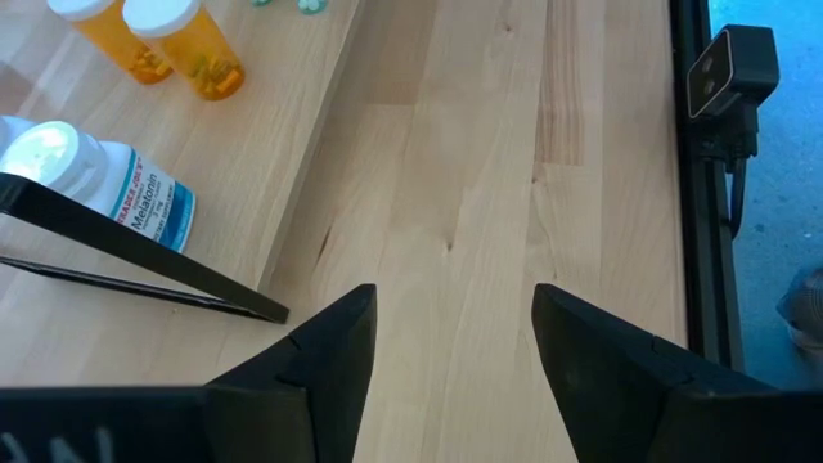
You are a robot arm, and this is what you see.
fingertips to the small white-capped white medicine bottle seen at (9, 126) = 258 mm
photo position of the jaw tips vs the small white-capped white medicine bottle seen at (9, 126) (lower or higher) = lower
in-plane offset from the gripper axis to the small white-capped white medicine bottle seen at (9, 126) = 223 mm left / 35 mm up
